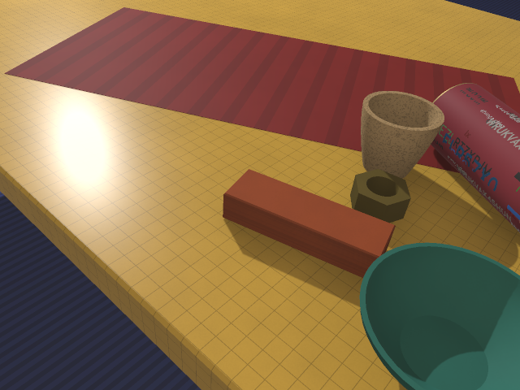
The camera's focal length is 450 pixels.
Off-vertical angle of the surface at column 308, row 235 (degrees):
0°
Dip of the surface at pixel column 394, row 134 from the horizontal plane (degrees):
84°
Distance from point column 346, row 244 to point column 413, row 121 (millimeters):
131 mm
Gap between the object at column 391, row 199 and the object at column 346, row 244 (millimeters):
17 mm
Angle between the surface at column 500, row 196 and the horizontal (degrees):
81°
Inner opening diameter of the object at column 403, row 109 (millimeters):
46 mm
